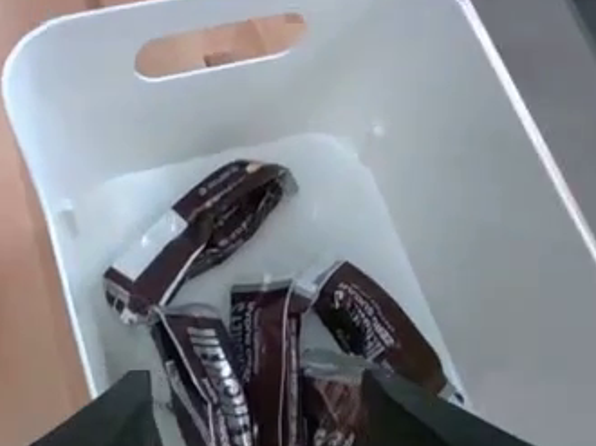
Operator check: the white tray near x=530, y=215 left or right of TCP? Right.
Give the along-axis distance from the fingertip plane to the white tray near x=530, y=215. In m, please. 0.07 metres.
